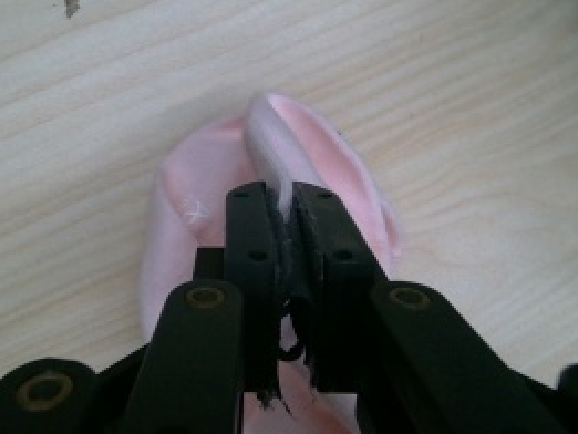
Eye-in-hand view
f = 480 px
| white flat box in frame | no |
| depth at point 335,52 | 16.6 centimetres |
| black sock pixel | no black sock in this image |
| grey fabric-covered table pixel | not in this picture |
